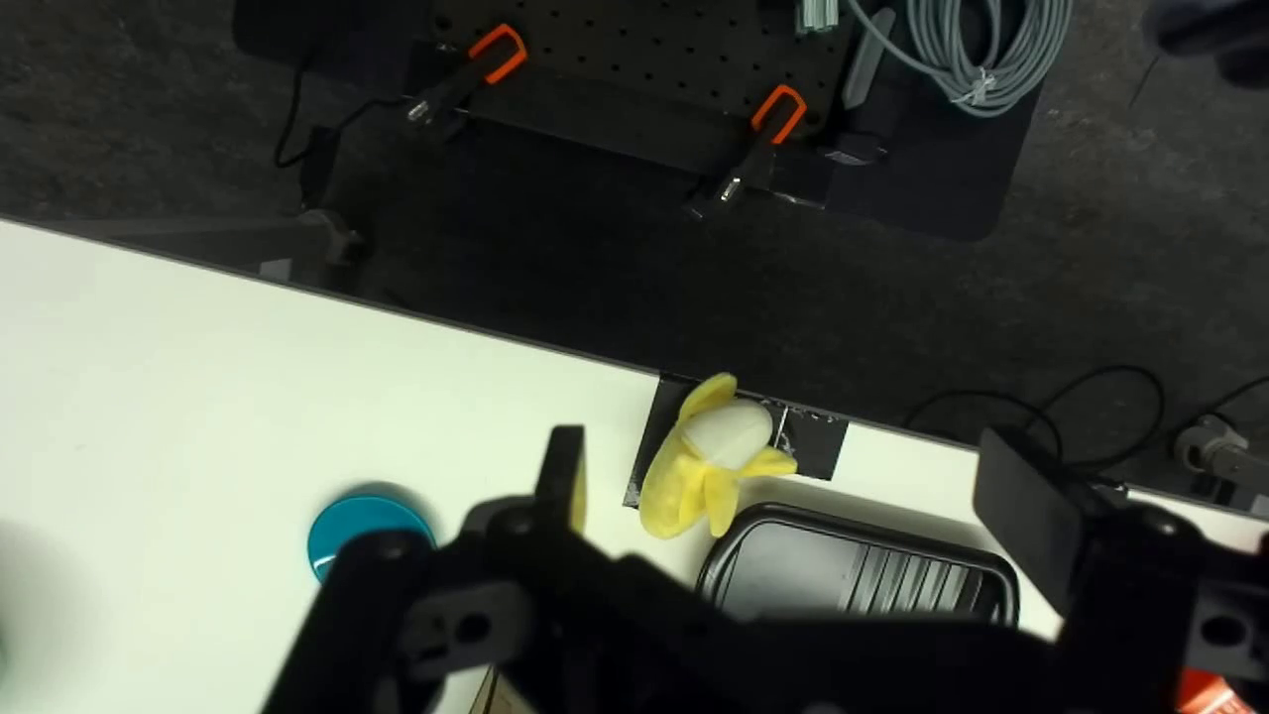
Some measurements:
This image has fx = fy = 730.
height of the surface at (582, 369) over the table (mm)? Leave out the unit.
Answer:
0
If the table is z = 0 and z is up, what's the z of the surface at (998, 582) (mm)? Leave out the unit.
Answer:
18
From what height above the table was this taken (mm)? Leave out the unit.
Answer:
541
